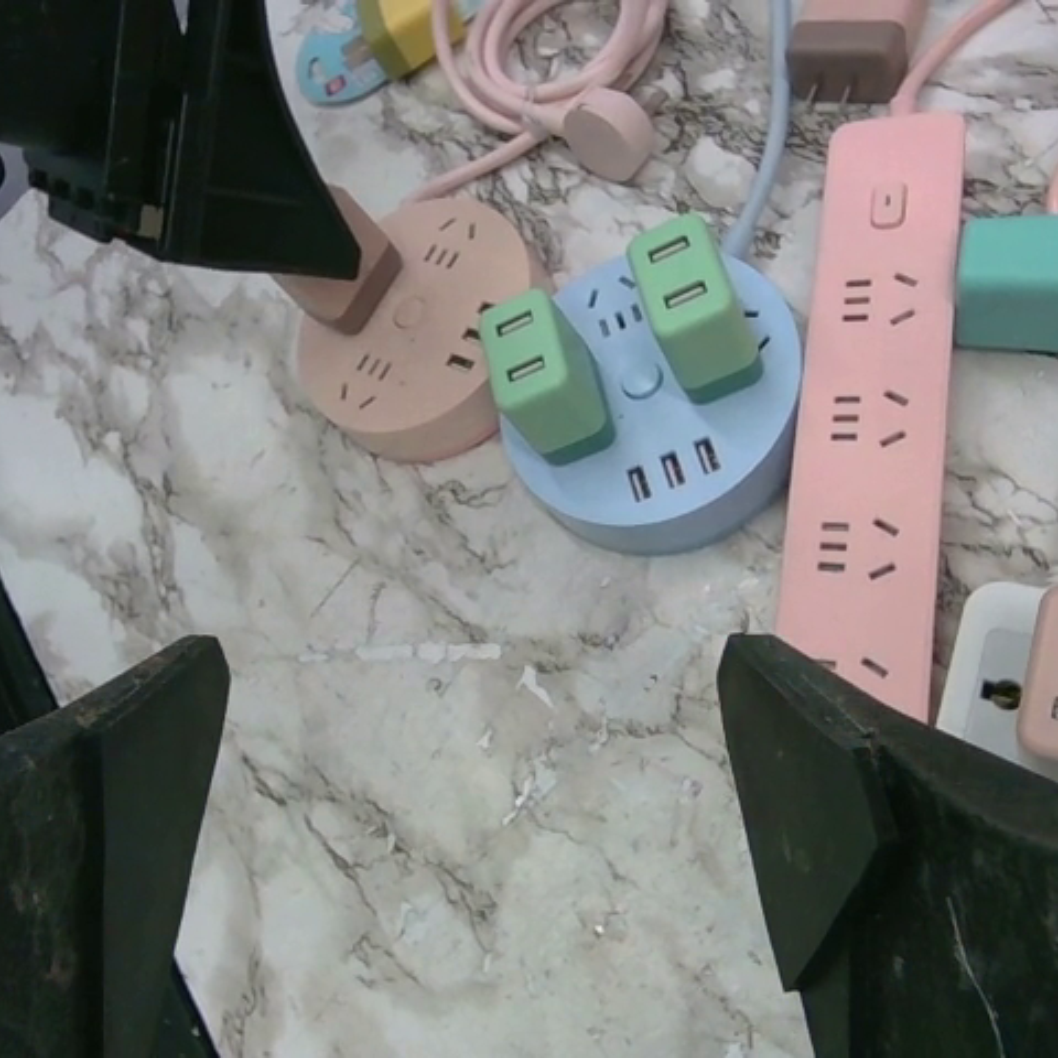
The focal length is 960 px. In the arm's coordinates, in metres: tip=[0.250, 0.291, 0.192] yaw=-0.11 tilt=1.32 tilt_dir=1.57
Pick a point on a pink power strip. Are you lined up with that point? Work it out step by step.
Pink power strip: pixel (858, 583)
Spot straight below the gripper: (723, 807)
Gap right in the picture ≈ 0.052 m
Gap up in the picture ≈ 0.055 m
Picture right, in the arm's axes = (cos(yaw), sin(yaw)) = (cos(-0.11), sin(-0.11)) = (0.994, -0.110)
Picture up, in the arm's axes = (-sin(yaw), cos(yaw)) = (0.110, 0.994)
Move = gap right · picture right + gap up · picture up = 0.052 · (0.994, -0.110) + 0.055 · (0.110, 0.994) = (0.058, 0.049) m
Goal = tip + move = (0.250, 0.291) + (0.058, 0.049) = (0.308, 0.340) m
Distance to move = √(0.058² + 0.049²) = 0.076 m
Lined up (within 0.02 m)? 0.076 ≥ 0.02, so no
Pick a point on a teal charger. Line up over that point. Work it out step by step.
Teal charger: pixel (1045, 263)
Spot straight below the gripper: (723, 807)
Gap right in the picture ≈ 0.119 m
Gap up in the picture ≈ 0.137 m
Picture right, in the arm's axes = (cos(yaw), sin(yaw)) = (cos(-0.11), sin(-0.11)) = (0.994, -0.110)
Picture up, in the arm's axes = (-sin(yaw), cos(yaw)) = (0.110, 0.994)
Move = gap right · picture right + gap up · picture up = 0.119 · (0.994, -0.110) + 0.137 · (0.110, 0.994) = (0.133, 0.123) m
Goal = tip + move = (0.250, 0.291) + (0.133, 0.123) = (0.383, 0.414) m
Distance to move = √(0.133² + 0.123²) = 0.181 m
Lined up before the move (within 0.02 m)? 0.181 ≥ 0.02, so no
